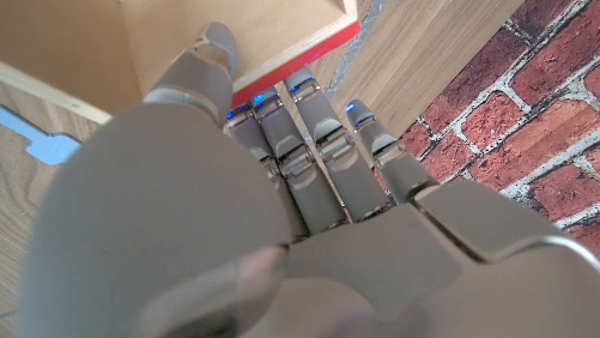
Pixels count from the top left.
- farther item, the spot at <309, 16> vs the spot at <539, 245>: the spot at <309, 16>
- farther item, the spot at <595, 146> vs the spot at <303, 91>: the spot at <595, 146>
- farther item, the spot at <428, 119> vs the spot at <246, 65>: the spot at <428, 119>
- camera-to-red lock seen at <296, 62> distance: 132mm
